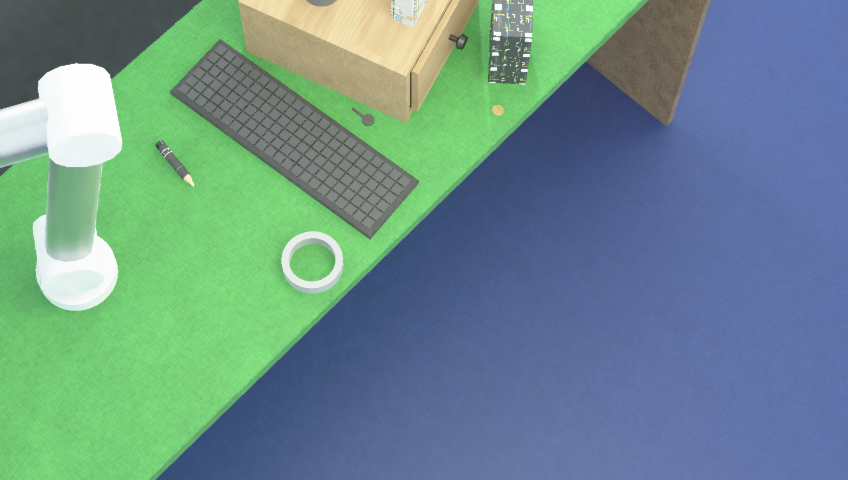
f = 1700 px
> What's the depth of the marker at <174, 162> in this frame in feet?
About 9.3 ft
> What's the camera depth reading for the keyboard at <295, 138> in feet?
About 9.3 ft
> How far does the box at <510, 41> lie from the point of view of this shot in feet?
About 9.1 ft
> Let me know the depth of the point at <375, 183>. I need it in feet.
About 9.2 ft
